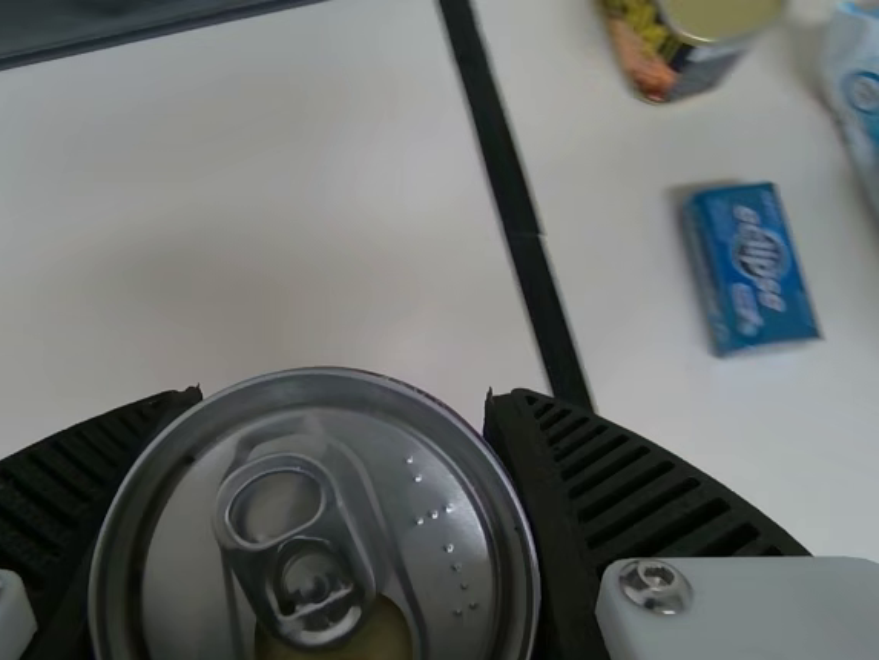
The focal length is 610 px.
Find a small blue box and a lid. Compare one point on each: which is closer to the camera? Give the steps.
Small blue box: at (753, 269), depth ~ 27.0 cm
Lid: at (335, 522), depth ~ 7.7 cm
Comparison: 7.7 < 27.0
Answer: lid
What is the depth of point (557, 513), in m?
0.081
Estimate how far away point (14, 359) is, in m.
0.286
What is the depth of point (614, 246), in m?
0.293
